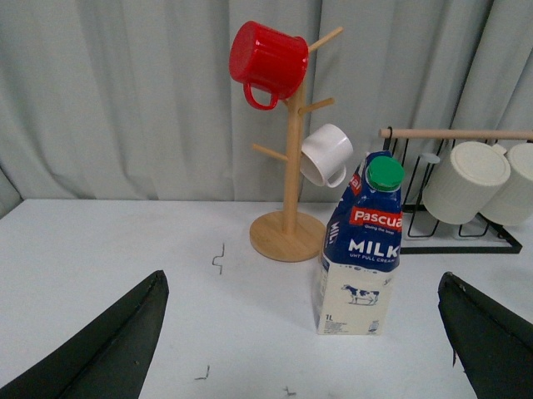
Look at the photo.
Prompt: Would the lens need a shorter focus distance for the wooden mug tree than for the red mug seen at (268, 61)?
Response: No

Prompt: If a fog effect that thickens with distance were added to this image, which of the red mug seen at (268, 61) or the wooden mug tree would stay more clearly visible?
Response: The red mug

